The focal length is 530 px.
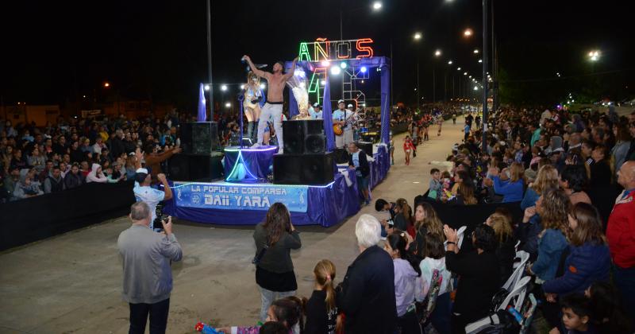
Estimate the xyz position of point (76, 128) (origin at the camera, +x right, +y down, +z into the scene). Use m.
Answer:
(-9.31, -1.49, 20.41)

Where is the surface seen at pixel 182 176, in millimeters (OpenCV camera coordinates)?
(-3253, 240, 12766)

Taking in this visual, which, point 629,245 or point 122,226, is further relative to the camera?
point 122,226

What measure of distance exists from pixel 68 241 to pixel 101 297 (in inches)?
149

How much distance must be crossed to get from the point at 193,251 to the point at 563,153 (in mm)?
7970

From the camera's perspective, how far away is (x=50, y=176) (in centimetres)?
1238

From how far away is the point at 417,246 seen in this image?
5.66 m

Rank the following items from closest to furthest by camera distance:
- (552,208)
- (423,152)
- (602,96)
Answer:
(552,208) < (423,152) < (602,96)

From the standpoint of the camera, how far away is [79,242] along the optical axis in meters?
10.9

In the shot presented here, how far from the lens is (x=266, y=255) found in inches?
214

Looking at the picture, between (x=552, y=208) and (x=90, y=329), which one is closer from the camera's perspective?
(x=552, y=208)

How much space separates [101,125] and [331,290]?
18.3 meters

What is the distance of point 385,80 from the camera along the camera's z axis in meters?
19.5

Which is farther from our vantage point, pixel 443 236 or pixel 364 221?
pixel 443 236

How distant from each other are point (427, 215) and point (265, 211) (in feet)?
20.6

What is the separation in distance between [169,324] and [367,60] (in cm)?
1383

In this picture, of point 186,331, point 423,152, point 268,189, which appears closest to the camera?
point 186,331

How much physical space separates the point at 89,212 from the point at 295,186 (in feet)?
15.9

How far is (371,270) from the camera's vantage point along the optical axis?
398 centimetres

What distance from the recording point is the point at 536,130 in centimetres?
1664

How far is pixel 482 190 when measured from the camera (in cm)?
1005

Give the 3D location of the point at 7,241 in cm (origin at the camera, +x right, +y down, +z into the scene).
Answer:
(-607, 145, 1034)

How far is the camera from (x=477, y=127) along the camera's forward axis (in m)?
41.0
